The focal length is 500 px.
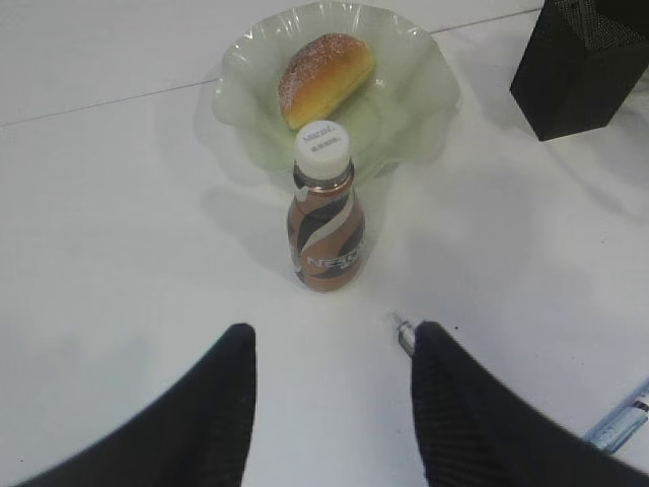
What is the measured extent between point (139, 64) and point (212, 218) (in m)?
0.216

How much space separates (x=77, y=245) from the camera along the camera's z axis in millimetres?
437

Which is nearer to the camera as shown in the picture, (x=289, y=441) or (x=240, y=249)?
(x=289, y=441)

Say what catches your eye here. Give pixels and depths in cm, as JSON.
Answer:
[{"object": "bottle", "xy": [326, 212], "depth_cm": 31.3}]

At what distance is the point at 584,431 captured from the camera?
356mm

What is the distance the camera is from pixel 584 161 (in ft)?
1.542

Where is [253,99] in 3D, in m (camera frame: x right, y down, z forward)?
(-0.070, -0.123, 0.482)

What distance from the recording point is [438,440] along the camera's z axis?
3.87 inches

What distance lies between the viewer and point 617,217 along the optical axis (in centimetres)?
44.0

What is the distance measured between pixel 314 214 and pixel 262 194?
0.153 meters

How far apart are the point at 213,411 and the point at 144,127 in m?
0.467

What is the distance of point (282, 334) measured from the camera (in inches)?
15.53

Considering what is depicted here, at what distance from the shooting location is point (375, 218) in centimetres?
44.5

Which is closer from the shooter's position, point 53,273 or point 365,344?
point 365,344

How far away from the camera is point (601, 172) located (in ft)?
1.519

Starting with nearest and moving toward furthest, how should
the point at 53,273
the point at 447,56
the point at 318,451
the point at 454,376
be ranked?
the point at 454,376 → the point at 318,451 → the point at 53,273 → the point at 447,56

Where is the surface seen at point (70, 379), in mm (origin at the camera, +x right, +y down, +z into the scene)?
(-193, 116, 381)

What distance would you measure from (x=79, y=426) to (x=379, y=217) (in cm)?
28.5
